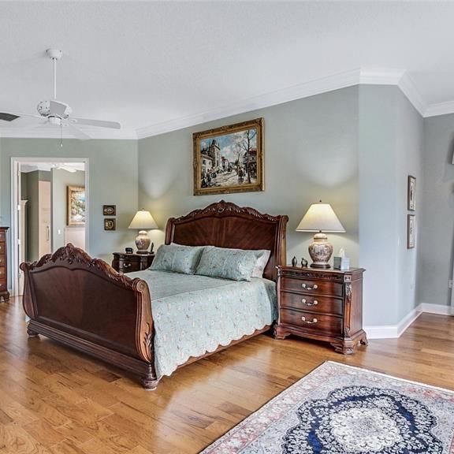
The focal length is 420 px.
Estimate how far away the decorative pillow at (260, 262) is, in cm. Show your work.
Edge pixels: (261, 249), (261, 277)
True size ≈ 32.2 cm
Size in pixels = 277 - 249 = 28 px
Depth = focal length * true size / size in pixels = 420 * 32.2 / 28 = 483.0 cm
